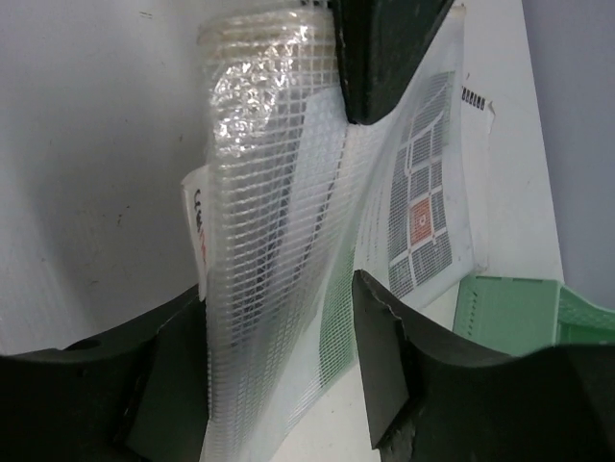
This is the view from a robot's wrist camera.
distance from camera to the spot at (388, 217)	30.2 cm
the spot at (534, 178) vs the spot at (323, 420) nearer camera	the spot at (323, 420)
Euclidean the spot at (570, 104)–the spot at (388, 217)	37.2 cm
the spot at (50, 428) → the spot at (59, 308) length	14.8 cm
